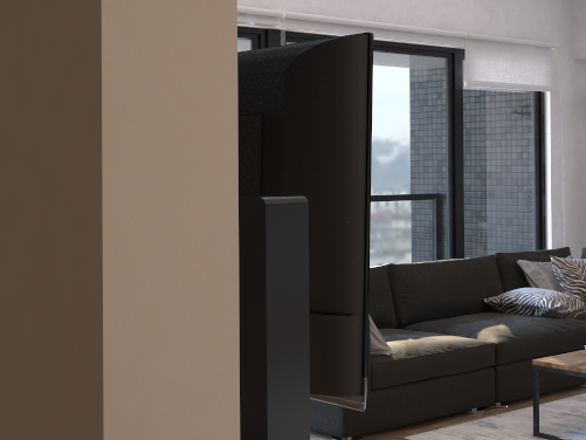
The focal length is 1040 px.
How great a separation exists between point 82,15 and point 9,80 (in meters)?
0.13

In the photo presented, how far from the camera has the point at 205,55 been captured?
824 millimetres

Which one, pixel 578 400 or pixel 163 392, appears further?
pixel 578 400

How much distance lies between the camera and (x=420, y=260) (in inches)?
272

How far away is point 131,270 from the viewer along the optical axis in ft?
2.58

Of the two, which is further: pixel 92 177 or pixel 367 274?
pixel 367 274

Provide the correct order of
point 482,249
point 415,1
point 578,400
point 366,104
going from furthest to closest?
1. point 482,249
2. point 415,1
3. point 578,400
4. point 366,104

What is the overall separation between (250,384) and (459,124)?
19.3ft

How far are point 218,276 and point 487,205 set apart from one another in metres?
6.64

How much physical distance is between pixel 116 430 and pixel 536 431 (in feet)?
14.2

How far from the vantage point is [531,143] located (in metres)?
7.64

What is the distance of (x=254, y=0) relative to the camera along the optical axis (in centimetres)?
582

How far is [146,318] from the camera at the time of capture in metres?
0.80

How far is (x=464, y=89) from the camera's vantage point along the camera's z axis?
23.4 feet

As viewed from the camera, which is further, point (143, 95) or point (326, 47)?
point (326, 47)

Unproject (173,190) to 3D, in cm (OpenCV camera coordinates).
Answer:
(-9, -2, 81)

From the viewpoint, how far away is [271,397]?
136 centimetres

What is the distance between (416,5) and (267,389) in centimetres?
563

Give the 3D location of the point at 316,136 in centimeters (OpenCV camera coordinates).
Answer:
(5, -17, 211)

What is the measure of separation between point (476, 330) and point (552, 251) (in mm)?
1595

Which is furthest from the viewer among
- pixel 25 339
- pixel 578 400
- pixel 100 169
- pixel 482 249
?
pixel 482 249

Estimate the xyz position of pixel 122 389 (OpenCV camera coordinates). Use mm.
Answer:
(-128, 127, 786)

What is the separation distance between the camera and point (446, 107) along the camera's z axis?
702 centimetres
